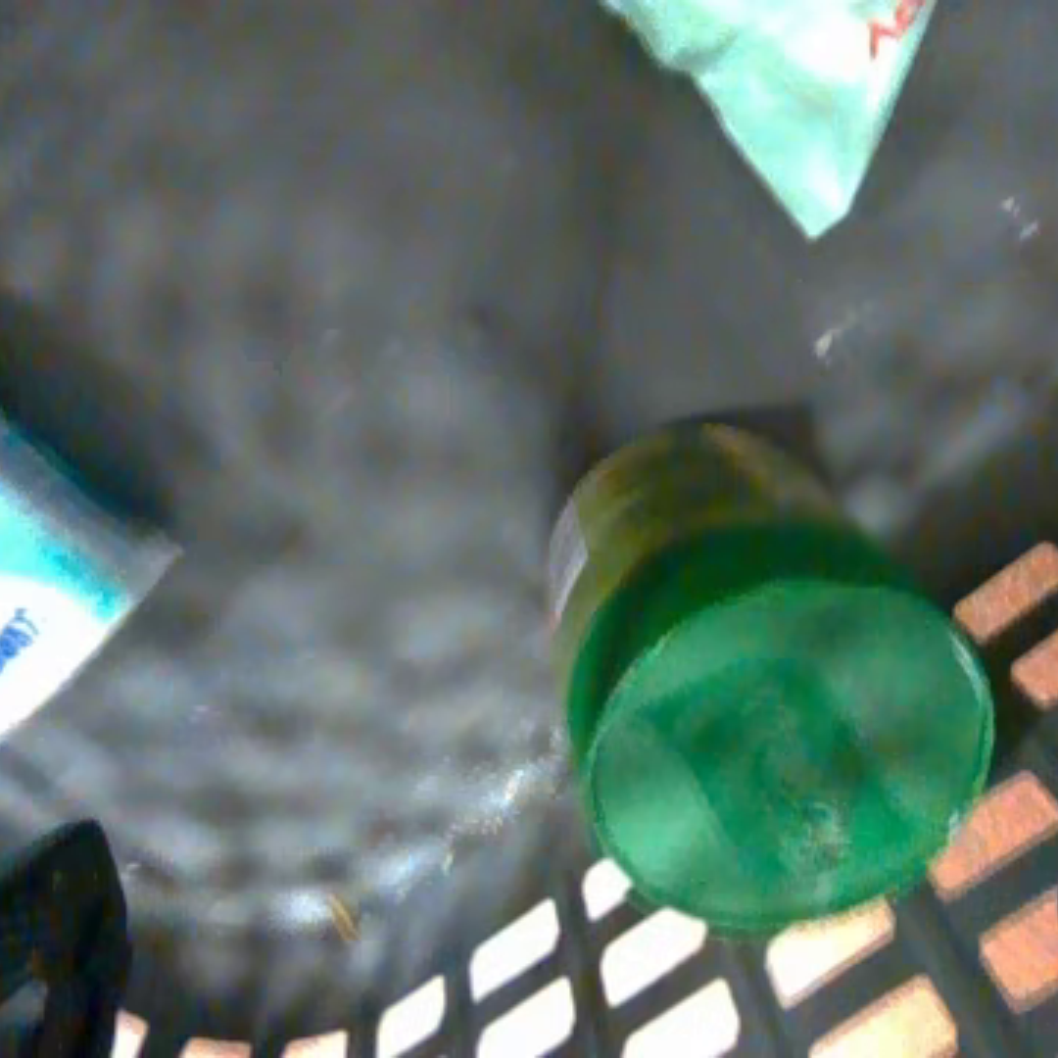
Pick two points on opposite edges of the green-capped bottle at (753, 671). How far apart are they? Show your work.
True span ≈ 6.0 cm
Edges: (569, 717), (948, 623)
Apparent span = √((948 − 569)² + (717 − 623)²) = 390 px
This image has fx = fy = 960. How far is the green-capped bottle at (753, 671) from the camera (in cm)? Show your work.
Depth = focal length × true span / apparent span = 960 × 6.0 / 390 = 14.8 cm
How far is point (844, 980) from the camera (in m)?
0.178
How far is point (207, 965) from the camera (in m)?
0.253
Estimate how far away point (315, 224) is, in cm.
19.2
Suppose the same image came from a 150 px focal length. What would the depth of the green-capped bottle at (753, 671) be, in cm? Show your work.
Depth = focal length × true span / apparent span = 150 × 6.0 / 390 = 2.3 cm
